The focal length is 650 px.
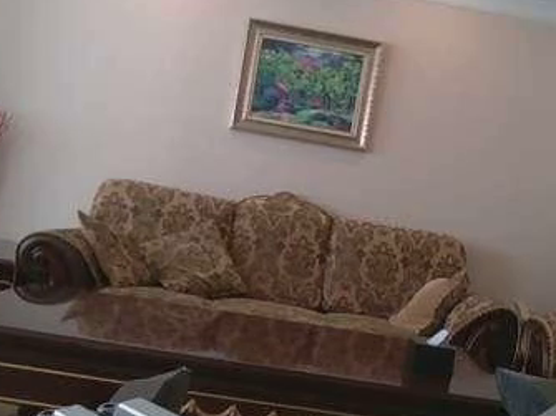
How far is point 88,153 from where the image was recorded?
12.556 ft

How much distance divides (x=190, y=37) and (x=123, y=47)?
384 mm

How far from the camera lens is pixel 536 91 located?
3.831 meters

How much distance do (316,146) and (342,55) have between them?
55.3cm

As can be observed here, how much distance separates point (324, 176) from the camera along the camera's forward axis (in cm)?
382.7

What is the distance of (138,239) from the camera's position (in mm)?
3443

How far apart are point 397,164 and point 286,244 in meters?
0.858

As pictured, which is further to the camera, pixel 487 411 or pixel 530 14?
pixel 530 14

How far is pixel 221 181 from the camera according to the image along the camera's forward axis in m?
3.828

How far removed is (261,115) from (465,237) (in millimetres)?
1405

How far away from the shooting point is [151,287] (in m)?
3.185

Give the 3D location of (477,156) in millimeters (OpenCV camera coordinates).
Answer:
(1184, -305, 3825)

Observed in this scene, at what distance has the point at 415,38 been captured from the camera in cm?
383.2

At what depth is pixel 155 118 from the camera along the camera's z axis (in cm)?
382.7

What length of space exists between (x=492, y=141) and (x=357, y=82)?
875mm

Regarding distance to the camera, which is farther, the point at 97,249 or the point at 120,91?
the point at 120,91

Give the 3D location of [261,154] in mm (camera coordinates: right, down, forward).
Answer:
(-93, -307, 3828)

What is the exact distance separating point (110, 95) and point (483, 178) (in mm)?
2235

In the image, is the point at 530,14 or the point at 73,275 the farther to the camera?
the point at 530,14

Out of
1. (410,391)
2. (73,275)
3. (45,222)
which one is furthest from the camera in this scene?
(45,222)

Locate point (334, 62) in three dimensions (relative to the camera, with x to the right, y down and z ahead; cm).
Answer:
(33.2, -84.9, 381.6)

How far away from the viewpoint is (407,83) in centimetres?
382.9

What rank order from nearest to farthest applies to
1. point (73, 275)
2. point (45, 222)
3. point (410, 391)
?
1. point (410, 391)
2. point (73, 275)
3. point (45, 222)
